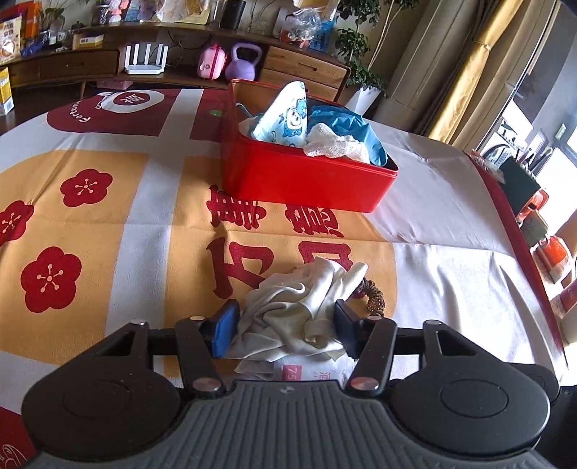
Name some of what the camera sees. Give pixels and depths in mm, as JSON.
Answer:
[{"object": "cream cloth", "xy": [299, 314], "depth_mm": 134}]

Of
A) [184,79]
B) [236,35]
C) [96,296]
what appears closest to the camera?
[96,296]

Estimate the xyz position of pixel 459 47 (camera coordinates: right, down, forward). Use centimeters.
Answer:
(114.3, -126.8, 114.5)

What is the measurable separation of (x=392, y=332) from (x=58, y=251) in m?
0.22

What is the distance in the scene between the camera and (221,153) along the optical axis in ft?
0.92

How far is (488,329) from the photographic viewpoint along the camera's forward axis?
0.24 m

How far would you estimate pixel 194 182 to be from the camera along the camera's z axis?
0.24 metres

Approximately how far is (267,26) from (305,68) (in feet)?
1.49

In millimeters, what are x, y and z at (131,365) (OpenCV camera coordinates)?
(-43, 35, 61)

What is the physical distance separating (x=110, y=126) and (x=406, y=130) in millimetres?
1865

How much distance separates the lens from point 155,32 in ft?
3.52

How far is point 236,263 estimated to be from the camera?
0.641ft

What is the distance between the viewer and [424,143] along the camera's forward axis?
1.909 feet

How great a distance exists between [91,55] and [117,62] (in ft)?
0.59

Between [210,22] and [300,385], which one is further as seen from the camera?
[210,22]

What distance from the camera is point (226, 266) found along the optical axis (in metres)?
0.19

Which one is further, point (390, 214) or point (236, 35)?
point (236, 35)

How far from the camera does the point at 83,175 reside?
7.97 inches
